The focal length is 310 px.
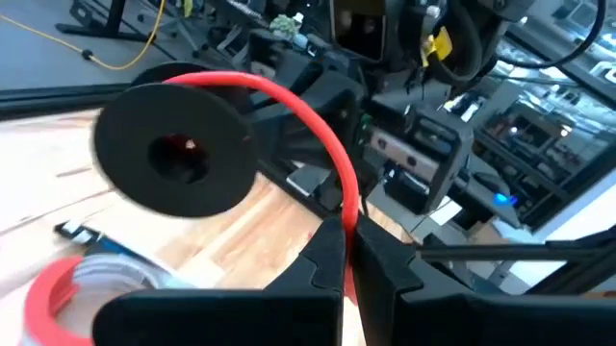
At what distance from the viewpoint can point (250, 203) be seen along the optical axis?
1.609ft

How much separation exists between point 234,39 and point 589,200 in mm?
3510

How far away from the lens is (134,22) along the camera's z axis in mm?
2932

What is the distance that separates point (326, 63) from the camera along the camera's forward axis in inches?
8.08

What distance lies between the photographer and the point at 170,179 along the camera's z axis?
137 mm

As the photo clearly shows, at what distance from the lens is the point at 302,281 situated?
2.40 inches

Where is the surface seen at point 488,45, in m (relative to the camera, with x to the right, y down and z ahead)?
(0.124, -0.091, 0.216)

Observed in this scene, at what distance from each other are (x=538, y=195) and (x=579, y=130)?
2.365ft

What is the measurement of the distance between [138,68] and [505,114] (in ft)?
11.063

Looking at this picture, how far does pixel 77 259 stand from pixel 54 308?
3.4cm

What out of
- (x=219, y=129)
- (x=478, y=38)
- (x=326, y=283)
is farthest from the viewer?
(x=478, y=38)

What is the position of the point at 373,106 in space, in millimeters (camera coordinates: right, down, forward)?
(38, -42, 188)

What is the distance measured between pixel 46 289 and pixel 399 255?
24.7 centimetres

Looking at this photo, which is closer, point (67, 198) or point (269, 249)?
point (67, 198)

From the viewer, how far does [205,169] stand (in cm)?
13.5

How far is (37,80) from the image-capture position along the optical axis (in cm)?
166.0

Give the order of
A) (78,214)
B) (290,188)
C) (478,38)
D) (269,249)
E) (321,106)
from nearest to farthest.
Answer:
(321,106)
(478,38)
(78,214)
(269,249)
(290,188)

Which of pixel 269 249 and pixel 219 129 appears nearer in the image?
pixel 219 129

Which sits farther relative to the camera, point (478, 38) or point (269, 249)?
point (269, 249)

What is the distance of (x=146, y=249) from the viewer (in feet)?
1.093

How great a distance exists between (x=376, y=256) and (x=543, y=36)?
11.848ft

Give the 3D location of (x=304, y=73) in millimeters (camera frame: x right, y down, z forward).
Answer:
(-4, -64, 194)

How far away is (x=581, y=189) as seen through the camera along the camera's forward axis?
9.467ft
